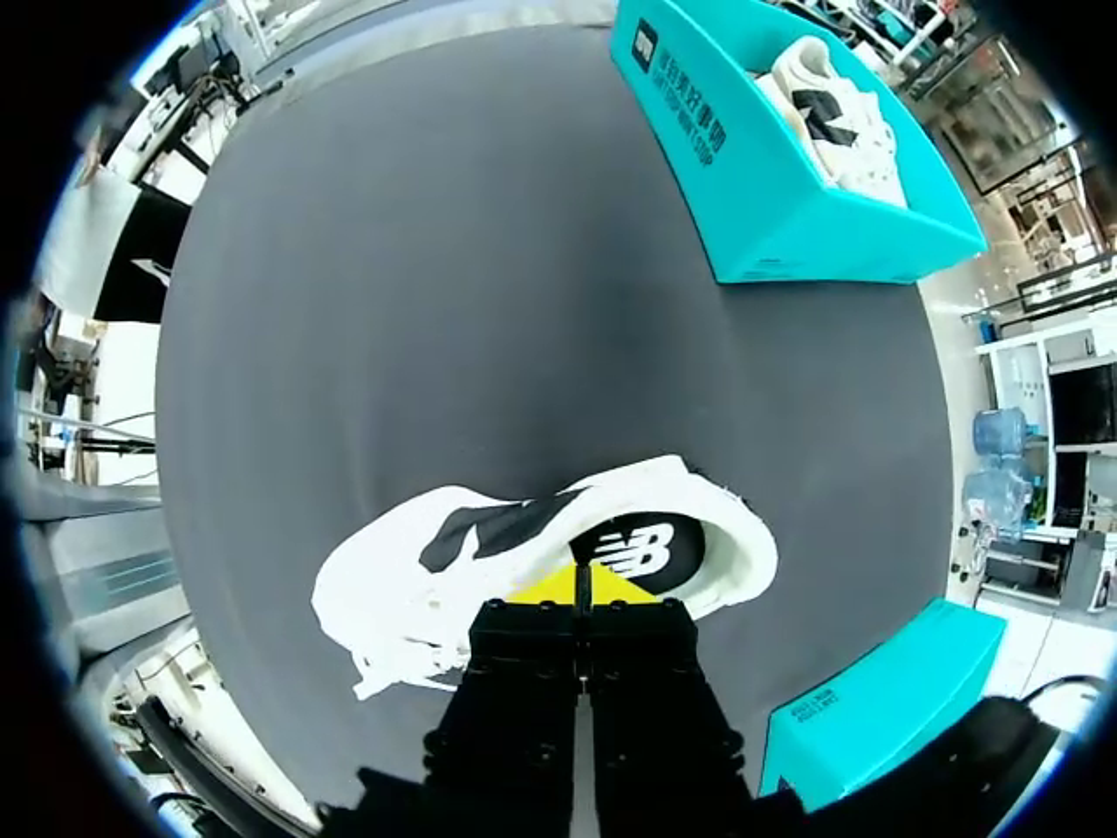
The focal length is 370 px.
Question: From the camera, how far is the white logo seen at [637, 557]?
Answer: ~206 millimeters

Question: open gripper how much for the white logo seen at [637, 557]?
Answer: ~39 millimeters

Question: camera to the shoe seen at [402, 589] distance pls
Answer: ~174 millimeters

